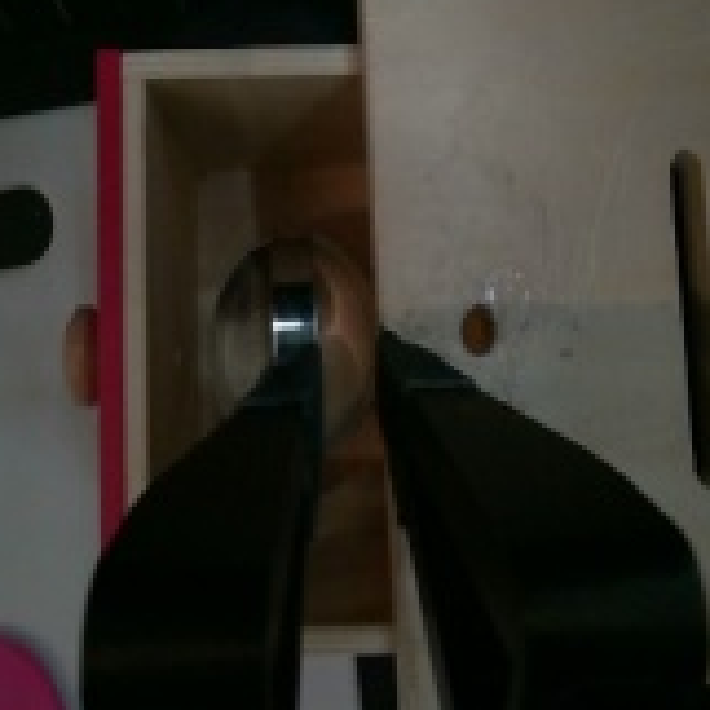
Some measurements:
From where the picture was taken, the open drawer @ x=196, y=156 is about 23.1 centimetres away.
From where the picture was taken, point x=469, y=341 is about 15.8 centimetres away.
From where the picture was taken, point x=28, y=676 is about 24.3 centimetres away.
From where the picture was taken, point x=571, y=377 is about 16.0 centimetres away.
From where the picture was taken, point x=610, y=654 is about 7.4 centimetres away.
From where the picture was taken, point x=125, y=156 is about 17.0 centimetres away.
